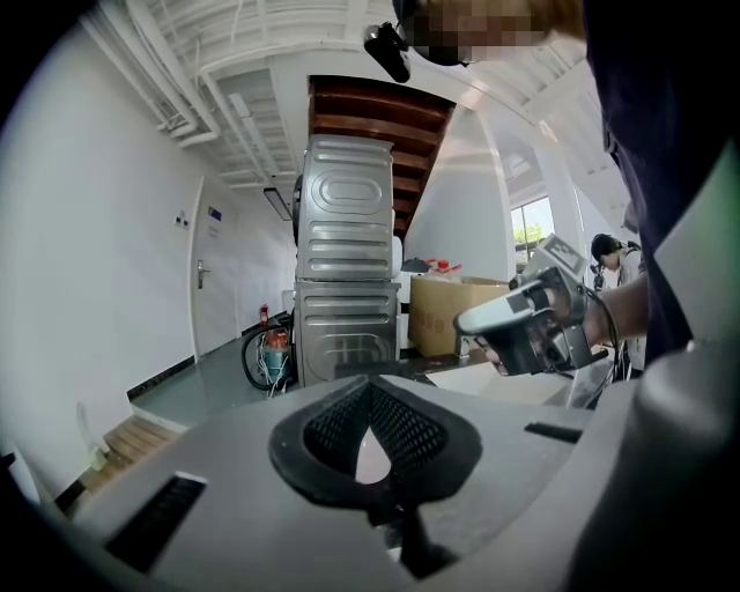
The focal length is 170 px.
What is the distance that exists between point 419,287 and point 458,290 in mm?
349

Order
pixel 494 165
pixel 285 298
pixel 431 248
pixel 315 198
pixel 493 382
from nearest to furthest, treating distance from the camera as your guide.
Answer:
1. pixel 493 382
2. pixel 315 198
3. pixel 494 165
4. pixel 431 248
5. pixel 285 298

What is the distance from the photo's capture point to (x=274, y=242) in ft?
12.786

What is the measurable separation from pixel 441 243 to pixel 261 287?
3468mm

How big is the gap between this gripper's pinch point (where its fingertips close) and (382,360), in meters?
0.839

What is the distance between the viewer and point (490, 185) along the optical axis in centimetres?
104.5

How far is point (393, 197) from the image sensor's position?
196.5 cm

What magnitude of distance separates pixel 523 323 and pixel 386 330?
0.762m

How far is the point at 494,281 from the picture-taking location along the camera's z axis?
0.877 meters

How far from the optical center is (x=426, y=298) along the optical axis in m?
0.972

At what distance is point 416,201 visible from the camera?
1.965 meters

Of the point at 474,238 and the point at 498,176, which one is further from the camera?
the point at 474,238

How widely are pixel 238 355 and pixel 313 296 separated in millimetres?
1913

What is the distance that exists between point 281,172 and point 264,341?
2.131m

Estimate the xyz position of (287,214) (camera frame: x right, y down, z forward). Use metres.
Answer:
(-1.630, -1.563, 3.137)

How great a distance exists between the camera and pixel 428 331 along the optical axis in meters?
0.944

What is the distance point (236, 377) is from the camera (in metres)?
1.358

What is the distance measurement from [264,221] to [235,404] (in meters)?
3.432

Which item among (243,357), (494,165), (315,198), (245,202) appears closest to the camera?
(315,198)

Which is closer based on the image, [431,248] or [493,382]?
[493,382]

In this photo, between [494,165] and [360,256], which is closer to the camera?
[360,256]

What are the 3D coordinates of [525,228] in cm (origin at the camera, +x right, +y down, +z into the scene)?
(272.3, -111.7, 232.8)

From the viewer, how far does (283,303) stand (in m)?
4.648

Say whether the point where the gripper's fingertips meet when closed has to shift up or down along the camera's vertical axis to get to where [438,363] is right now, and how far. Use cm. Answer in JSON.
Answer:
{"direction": "down", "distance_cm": 20.4}

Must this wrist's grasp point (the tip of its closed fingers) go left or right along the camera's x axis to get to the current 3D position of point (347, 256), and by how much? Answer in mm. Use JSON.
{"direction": "left", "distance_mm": 112}

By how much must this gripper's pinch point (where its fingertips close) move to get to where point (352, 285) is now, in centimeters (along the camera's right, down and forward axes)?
(-9.0, -9.0, 73.5)

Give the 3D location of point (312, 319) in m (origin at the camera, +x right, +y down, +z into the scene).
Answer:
(-0.272, 0.133, 0.819)
